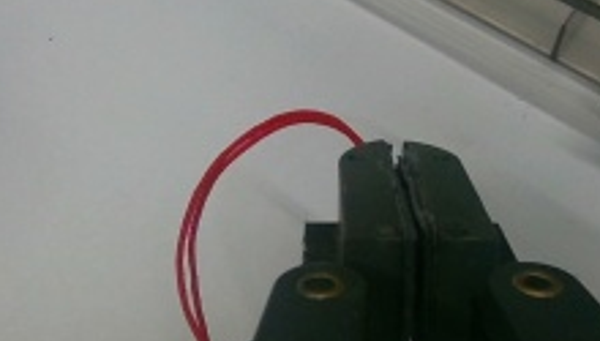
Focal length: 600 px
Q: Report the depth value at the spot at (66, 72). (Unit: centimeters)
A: 18.3 centimeters
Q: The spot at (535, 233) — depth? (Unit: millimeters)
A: 138 millimeters
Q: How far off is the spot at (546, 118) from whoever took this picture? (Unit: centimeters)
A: 14.6 centimeters
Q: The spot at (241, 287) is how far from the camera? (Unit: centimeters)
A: 14.9 centimeters
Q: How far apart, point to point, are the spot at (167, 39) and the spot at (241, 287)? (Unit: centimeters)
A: 7.9 centimeters
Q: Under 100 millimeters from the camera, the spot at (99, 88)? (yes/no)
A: no
